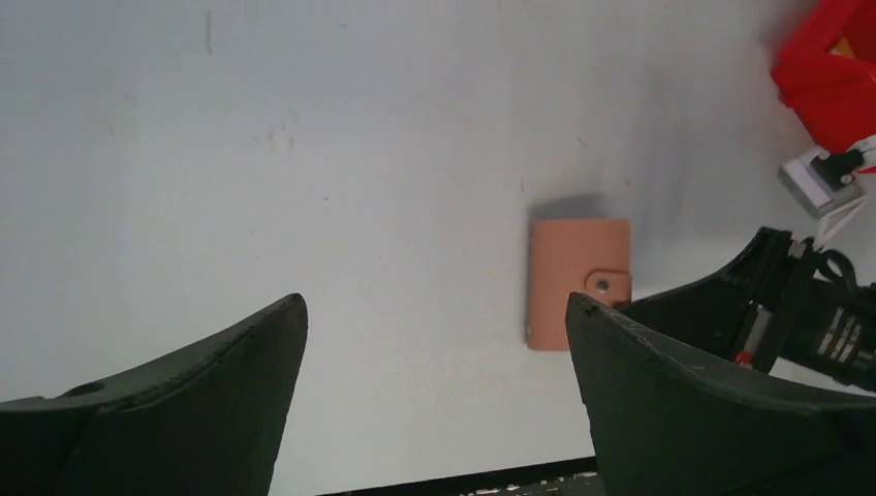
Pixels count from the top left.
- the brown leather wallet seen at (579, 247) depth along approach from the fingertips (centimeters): 14
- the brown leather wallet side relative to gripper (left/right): right
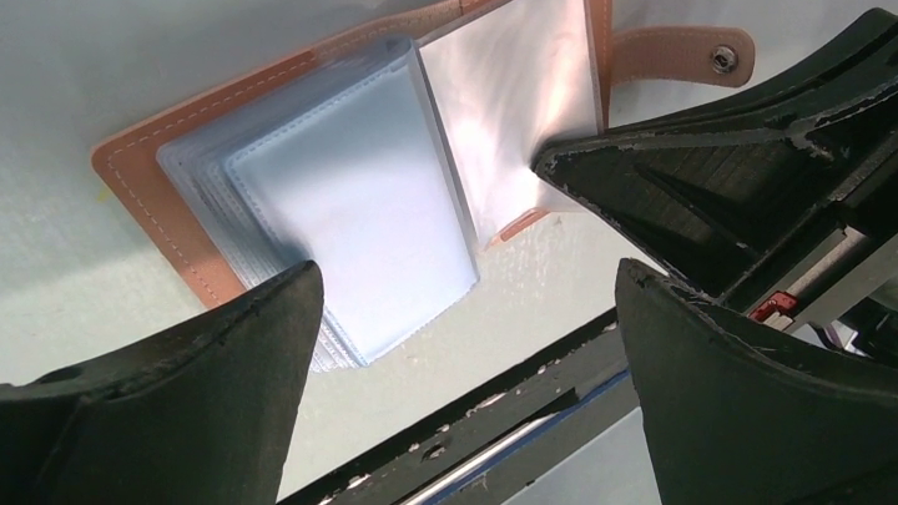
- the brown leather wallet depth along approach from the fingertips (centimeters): 9
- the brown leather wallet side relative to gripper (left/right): right
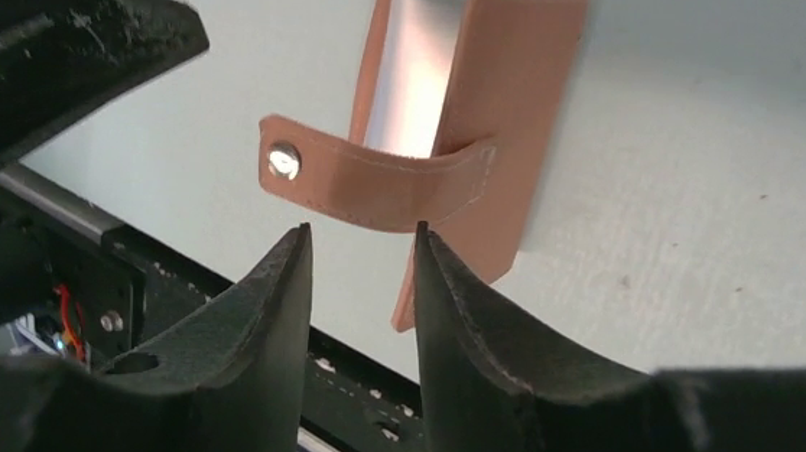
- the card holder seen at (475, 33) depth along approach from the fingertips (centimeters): 6
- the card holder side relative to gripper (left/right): right
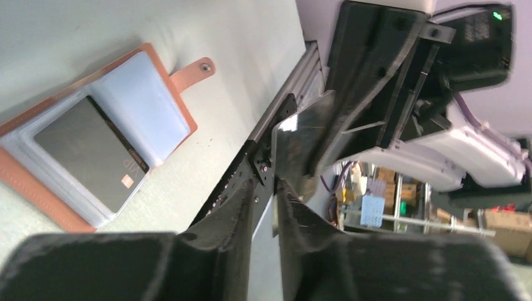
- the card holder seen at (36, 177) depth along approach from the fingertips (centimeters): 2
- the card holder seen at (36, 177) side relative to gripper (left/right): left
